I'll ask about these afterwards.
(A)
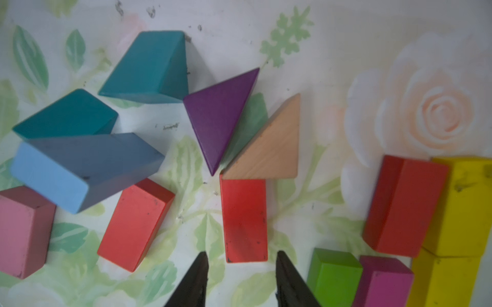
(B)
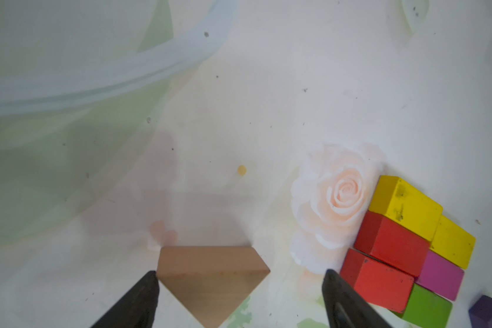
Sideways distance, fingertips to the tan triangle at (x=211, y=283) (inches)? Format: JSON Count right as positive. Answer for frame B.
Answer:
{"right_in": -0.6}
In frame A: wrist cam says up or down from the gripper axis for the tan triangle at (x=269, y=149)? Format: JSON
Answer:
{"value": "up"}
